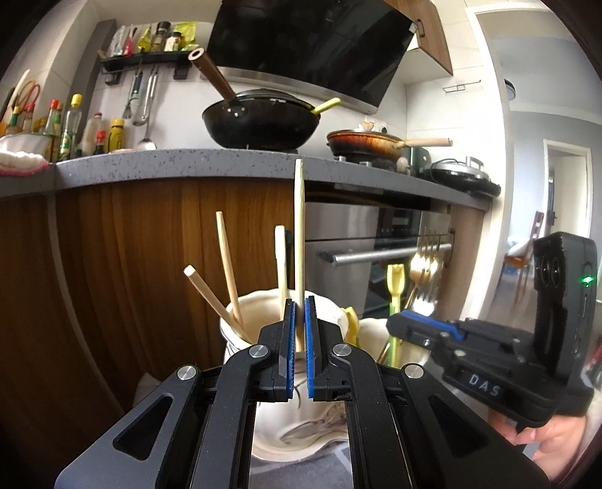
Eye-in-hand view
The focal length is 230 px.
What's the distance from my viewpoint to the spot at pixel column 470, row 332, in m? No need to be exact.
0.14 m from the camera.
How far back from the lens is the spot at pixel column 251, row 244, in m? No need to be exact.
0.41 m, roughly.
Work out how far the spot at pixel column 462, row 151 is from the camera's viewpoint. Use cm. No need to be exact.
Approximately 95 cm.
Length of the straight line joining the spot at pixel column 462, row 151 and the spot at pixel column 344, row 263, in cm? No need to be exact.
Estimated: 108 cm.
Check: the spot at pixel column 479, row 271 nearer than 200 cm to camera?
Yes.
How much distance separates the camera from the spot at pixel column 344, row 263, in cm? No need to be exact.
Approximately 46 cm.
